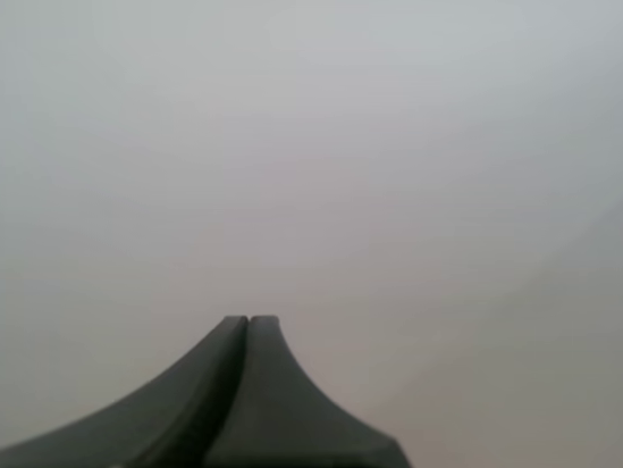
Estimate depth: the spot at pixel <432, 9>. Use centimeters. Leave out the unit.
48.1

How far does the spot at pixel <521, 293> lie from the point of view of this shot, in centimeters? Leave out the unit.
52.5

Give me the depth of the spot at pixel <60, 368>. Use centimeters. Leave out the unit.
52.0

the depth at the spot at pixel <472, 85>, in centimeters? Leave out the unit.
49.3

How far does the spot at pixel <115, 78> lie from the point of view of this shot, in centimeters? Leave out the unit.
47.6

